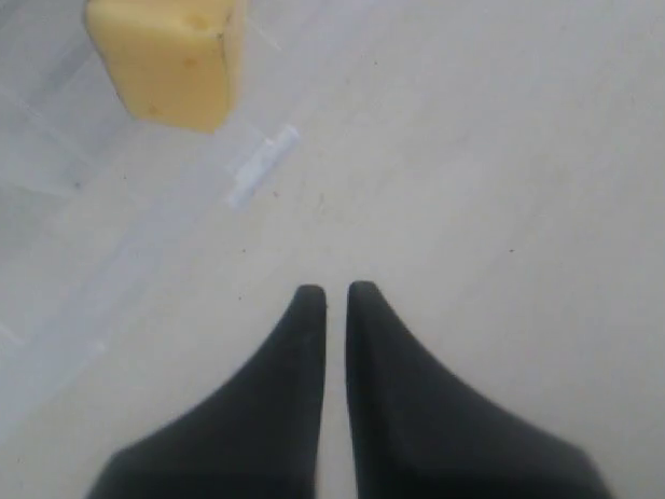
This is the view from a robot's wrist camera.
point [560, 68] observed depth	32.1 centimetres
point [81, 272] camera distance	33.0 centimetres
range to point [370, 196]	32.3 centimetres
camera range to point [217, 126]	32.9 centimetres
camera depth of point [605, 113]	31.8 centimetres
